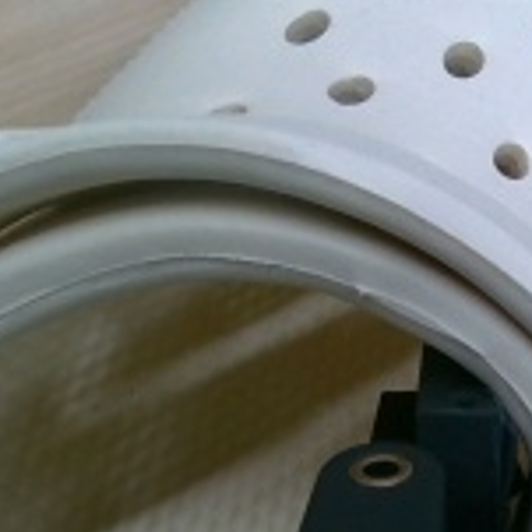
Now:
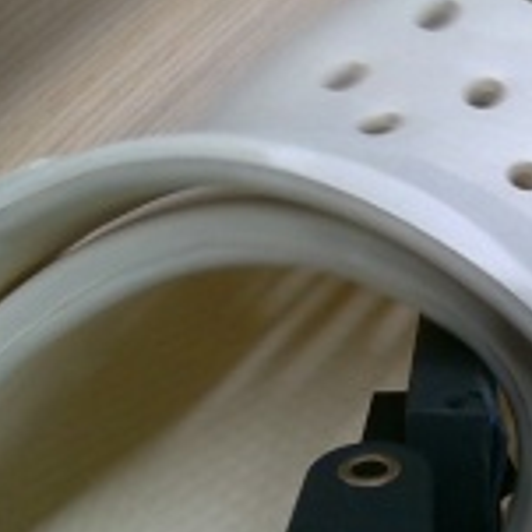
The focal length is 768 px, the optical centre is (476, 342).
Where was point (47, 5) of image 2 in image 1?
out of view
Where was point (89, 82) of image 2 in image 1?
out of view
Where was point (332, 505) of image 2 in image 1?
on the gripper
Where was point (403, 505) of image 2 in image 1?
on the gripper
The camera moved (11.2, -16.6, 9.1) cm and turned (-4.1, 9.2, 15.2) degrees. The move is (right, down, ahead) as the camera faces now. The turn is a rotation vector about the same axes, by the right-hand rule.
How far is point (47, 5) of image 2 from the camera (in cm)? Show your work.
In image 1: out of view, so can't triangulate
Estimated depth ≈ 18.6 cm
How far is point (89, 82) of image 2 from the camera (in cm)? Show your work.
In image 1: out of view, so can't triangulate
Estimated depth ≈ 18.4 cm
